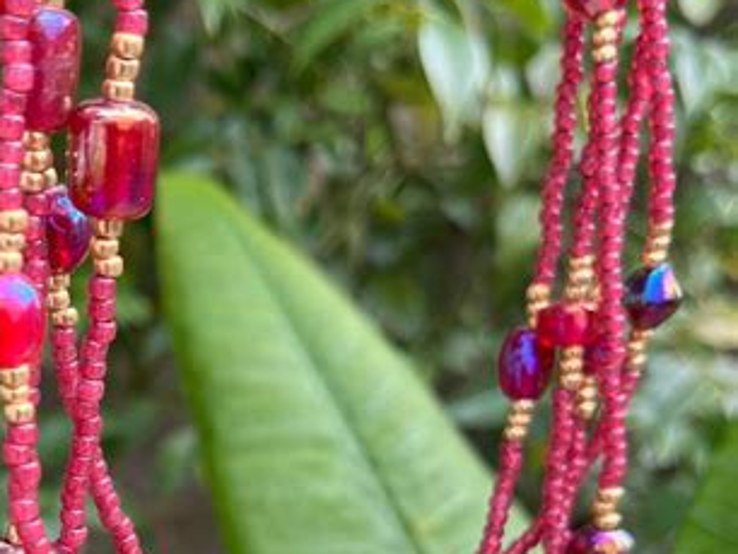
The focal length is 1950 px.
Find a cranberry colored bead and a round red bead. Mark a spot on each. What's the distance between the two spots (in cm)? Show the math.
Cranberry colored bead: at (54, 68), depth ≈ 18.9 cm
Round red bead: at (6, 321), depth ≈ 19.0 cm
Offset across the image ≈ 2.5 cm
Depth offset = 19.0 − 18.9 = 0.1 cm
Distance = √(offset across the image² + depth offset²) = √(2.5² + 0.1²) = 2.5 cm
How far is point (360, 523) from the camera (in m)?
0.31
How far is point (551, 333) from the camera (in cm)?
24.4
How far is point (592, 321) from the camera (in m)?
0.24
